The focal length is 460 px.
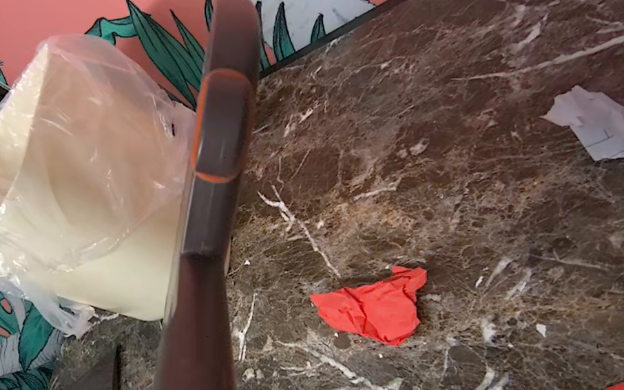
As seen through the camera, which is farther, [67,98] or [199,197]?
[67,98]

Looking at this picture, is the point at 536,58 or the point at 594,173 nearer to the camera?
the point at 594,173

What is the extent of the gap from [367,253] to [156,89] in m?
0.274

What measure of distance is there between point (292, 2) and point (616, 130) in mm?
379

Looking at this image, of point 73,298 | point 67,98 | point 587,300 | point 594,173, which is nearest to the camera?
point 587,300

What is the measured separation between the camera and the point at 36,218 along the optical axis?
36.6cm

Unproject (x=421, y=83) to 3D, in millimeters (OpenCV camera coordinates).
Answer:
(93, -93, 488)

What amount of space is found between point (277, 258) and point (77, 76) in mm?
266

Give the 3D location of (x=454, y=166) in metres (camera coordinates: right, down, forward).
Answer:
(0.109, -0.018, 0.428)

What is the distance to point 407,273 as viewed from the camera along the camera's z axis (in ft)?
1.264

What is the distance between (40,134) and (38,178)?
37 mm

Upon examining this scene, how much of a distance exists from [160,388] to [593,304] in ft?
1.004

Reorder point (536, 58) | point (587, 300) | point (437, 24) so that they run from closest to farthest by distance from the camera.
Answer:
point (587, 300)
point (536, 58)
point (437, 24)

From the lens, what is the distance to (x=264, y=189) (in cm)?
56.8

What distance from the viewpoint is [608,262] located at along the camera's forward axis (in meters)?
0.336

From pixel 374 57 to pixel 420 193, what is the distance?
17.3 cm

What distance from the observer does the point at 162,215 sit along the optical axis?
1.530ft

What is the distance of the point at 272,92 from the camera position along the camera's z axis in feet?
2.086

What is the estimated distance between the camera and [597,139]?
363 millimetres

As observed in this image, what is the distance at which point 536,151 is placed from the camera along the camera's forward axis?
39.4cm

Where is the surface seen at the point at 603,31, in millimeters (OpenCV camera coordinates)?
(194, -103, 408)

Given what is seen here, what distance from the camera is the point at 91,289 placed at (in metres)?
0.457

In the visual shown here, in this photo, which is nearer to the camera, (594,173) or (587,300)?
(587,300)
